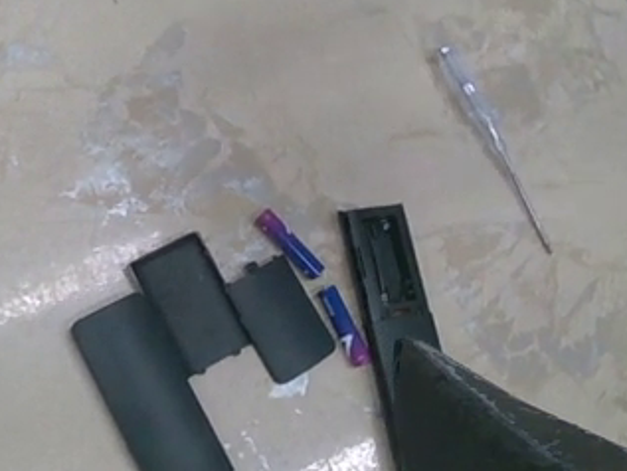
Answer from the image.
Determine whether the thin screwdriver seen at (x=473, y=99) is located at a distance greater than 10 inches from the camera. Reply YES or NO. YES
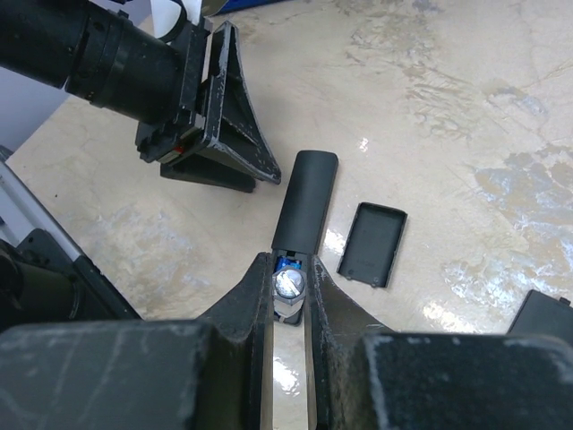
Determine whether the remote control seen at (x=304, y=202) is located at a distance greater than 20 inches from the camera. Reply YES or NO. NO
